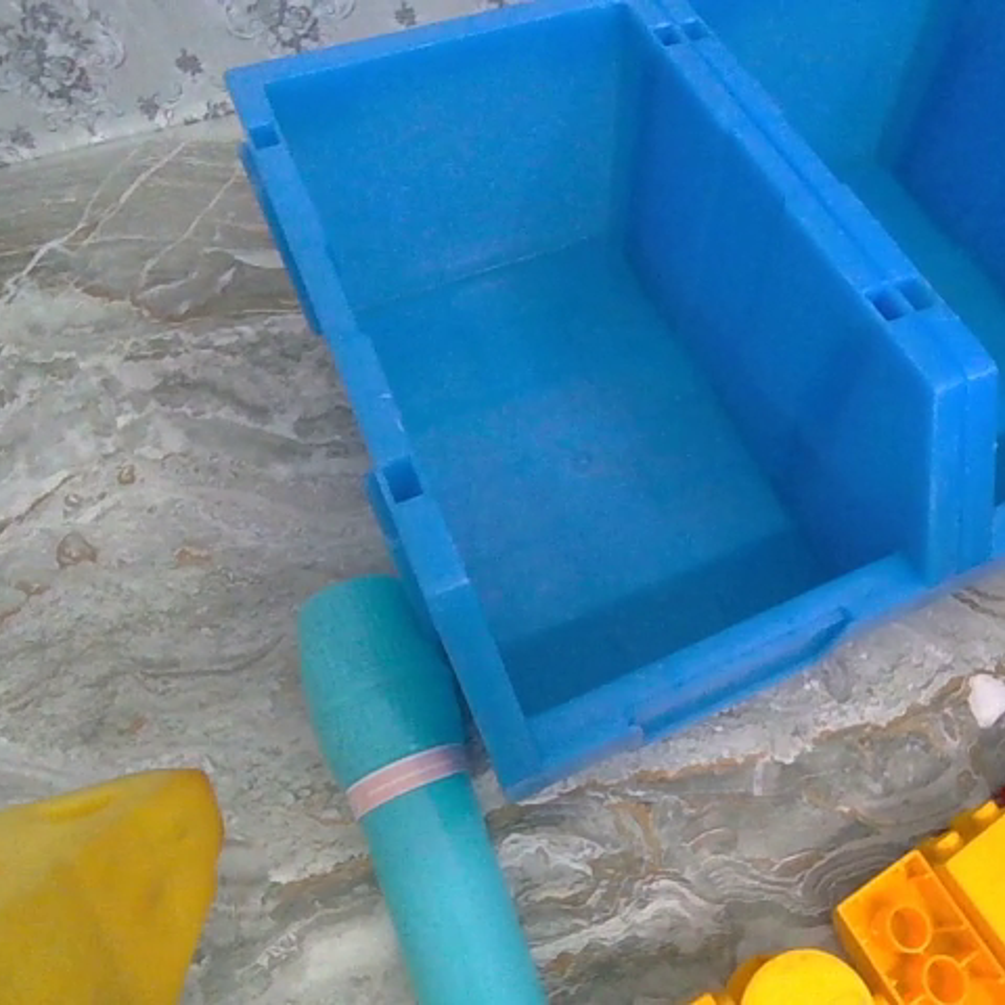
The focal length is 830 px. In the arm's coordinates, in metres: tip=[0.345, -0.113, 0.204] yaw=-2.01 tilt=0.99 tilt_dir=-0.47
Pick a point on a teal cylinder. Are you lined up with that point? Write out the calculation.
Teal cylinder: at (405, 815)
Where the gripper would land if lowered straight down: (598, 926)
Gap right in the image ≈ -0.056 m
Gap up in the image ≈ 0.025 m
Image right, in the arm's axes = (cos(yaw), sin(yaw)) = (cos(-2.01), sin(-2.01)) = (-0.425, -0.905)
Image up, in the arm's axes = (-sin(yaw), cos(yaw)) = (0.905, -0.425)
Move = gap right × image right + gap up × image up = -0.056 × (-0.425, -0.905) + 0.025 × (0.905, -0.425) = (0.046, 0.040) m
Target = tip + move = (0.345, -0.113) + (0.046, 0.040) = (0.391, -0.073) m
Length of the move = √(0.046² + 0.040²) = 0.061 m
Lined up (within 0.02 m)? 0.061 ≥ 0.02, so no
